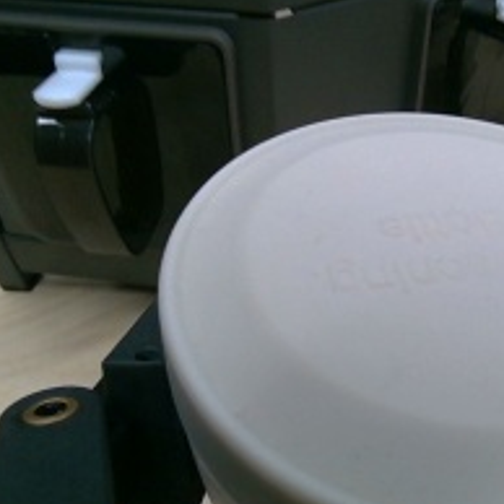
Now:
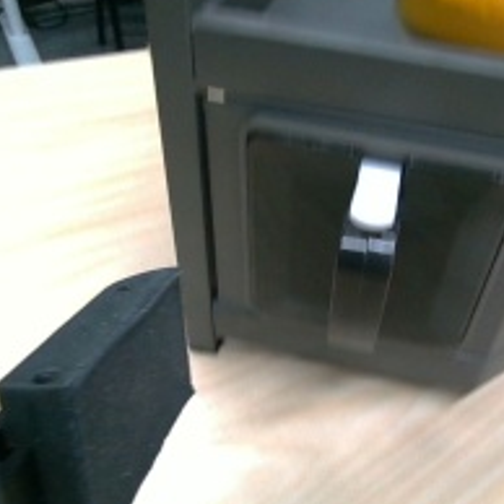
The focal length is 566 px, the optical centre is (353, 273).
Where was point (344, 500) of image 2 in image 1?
hidden
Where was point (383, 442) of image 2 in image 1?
hidden
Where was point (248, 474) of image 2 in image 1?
hidden
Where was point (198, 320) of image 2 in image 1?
out of view
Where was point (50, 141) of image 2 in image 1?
out of view
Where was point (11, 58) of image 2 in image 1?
out of view
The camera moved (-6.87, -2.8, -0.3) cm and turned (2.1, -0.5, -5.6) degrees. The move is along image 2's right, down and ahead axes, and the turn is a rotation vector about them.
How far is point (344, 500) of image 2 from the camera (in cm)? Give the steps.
In image 1: hidden, so can't triangulate
Estimated depth: about 18.3 cm
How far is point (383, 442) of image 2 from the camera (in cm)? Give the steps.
In image 1: hidden, so can't triangulate
Estimated depth: about 20.0 cm
